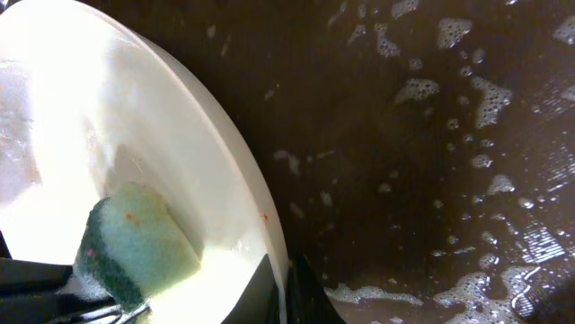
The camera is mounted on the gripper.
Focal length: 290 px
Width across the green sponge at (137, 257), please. The green sponge at (137, 257): about 4.2 centimetres.
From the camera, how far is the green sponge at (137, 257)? It's roughly 10.1 centimetres from the lens.
